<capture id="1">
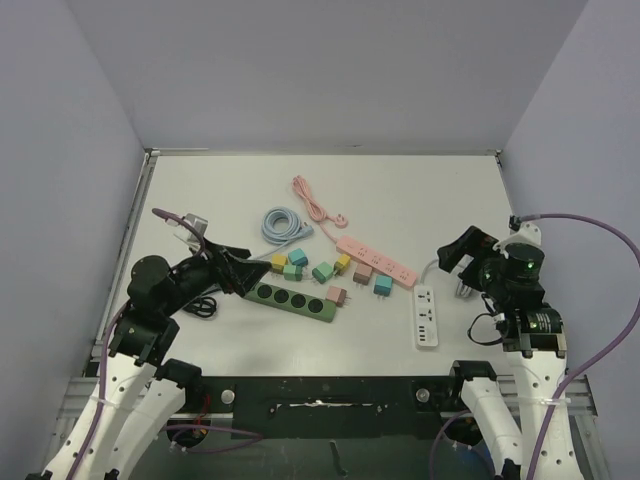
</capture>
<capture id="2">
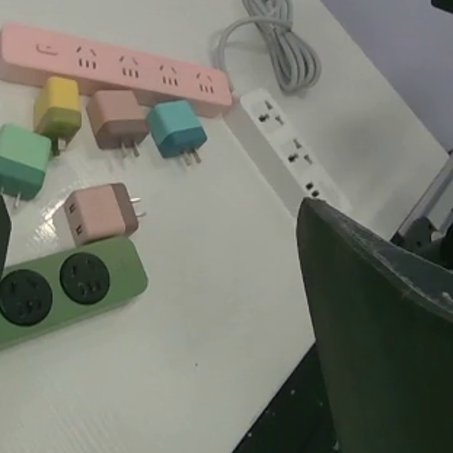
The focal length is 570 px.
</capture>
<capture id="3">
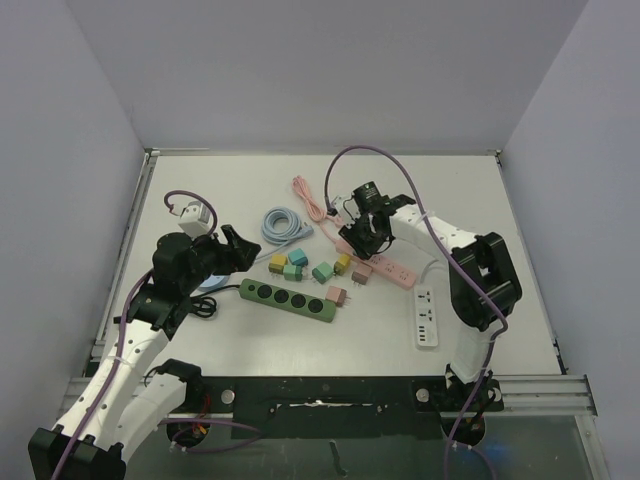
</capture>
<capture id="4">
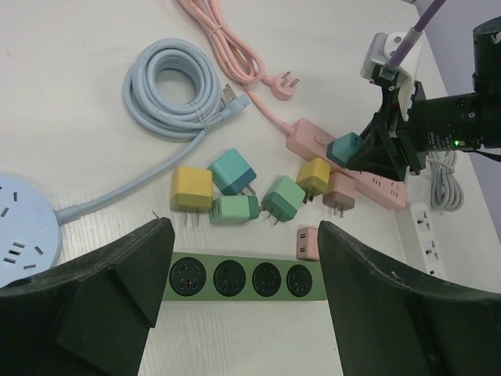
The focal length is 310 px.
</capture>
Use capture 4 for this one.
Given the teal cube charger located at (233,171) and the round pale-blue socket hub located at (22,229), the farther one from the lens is the teal cube charger.
